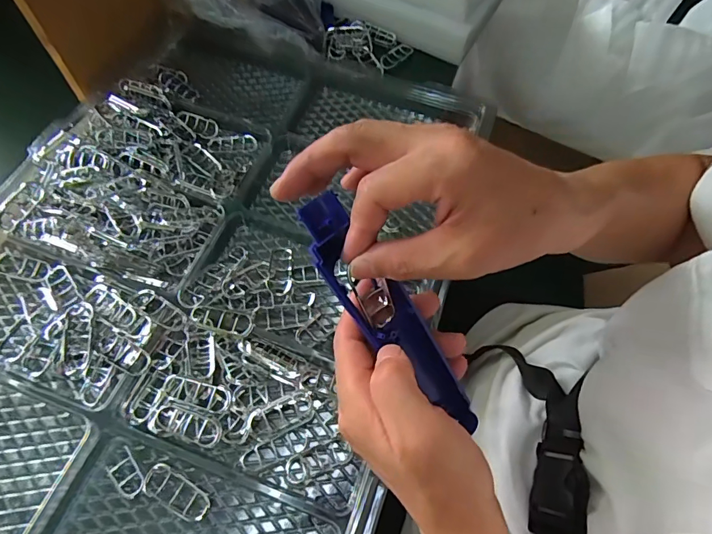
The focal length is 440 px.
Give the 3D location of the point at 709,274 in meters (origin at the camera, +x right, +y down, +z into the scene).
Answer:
(0.209, 0.005, 0.258)

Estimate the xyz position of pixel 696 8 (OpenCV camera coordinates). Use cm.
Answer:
(73.9, -56.1, 94.5)

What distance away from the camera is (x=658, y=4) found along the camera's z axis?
103.5 centimetres

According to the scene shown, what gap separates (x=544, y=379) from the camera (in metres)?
0.340

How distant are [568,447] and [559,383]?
0.053 meters

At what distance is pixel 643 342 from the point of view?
282 mm

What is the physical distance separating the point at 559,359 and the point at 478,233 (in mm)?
194

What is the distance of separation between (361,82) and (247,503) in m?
0.440

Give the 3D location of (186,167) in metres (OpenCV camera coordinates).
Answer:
(-0.179, -0.105, 0.462)

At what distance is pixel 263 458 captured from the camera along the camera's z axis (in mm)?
337

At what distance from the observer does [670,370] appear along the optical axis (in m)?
0.265

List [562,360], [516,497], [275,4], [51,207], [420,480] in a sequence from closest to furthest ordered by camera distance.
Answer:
[420,480] < [516,497] < [562,360] < [51,207] < [275,4]

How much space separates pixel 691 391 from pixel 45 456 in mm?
445

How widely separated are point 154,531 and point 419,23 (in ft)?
1.933

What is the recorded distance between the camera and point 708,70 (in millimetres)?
943

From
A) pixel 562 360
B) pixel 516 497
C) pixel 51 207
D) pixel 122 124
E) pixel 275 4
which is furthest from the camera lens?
pixel 275 4

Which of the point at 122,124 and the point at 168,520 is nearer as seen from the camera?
the point at 168,520

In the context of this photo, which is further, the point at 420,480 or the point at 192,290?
the point at 192,290

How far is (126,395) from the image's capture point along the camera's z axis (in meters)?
0.349

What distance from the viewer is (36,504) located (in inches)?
12.54

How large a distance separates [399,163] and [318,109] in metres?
0.322

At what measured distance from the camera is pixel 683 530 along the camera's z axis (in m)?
0.232

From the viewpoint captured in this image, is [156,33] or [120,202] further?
[156,33]
